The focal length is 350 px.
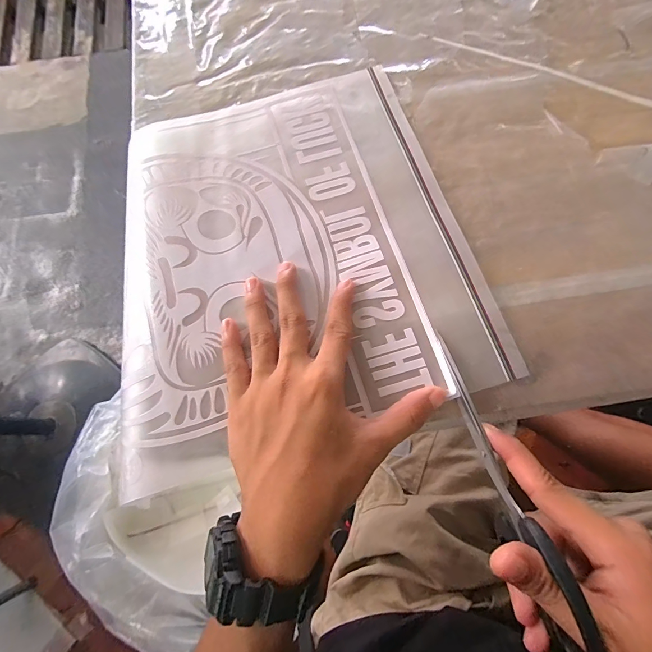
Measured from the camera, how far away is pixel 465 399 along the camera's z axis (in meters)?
0.228

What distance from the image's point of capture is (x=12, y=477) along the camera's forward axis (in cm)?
90.5

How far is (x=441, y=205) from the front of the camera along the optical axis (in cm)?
28.0

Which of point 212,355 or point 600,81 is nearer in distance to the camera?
point 212,355

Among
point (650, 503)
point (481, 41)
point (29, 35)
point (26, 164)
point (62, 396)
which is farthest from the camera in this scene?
point (29, 35)

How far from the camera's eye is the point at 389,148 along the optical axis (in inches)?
11.78

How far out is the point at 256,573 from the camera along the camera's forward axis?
182 mm

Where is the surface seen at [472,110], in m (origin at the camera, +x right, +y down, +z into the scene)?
(0.130, -0.192, 0.310)

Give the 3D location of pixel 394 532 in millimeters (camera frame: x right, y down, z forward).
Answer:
(75, 225, 380)

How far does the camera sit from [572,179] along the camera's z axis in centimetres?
28.9

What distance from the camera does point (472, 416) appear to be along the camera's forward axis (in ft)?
0.731

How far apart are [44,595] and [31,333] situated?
2.375 feet

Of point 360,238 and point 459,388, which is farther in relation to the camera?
point 360,238

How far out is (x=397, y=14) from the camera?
1.130ft

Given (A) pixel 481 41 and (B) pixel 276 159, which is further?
(A) pixel 481 41

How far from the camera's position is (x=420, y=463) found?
434mm

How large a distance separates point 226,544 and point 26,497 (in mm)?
1071

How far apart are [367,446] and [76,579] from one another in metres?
0.622

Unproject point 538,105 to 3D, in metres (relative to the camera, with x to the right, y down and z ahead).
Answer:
(0.189, -0.195, 0.308)

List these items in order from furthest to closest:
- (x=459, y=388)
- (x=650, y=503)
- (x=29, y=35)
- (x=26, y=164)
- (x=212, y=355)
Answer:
1. (x=29, y=35)
2. (x=26, y=164)
3. (x=650, y=503)
4. (x=212, y=355)
5. (x=459, y=388)

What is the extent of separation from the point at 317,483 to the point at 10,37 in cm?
229.5

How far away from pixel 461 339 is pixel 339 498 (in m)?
0.137

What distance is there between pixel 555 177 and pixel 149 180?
340mm
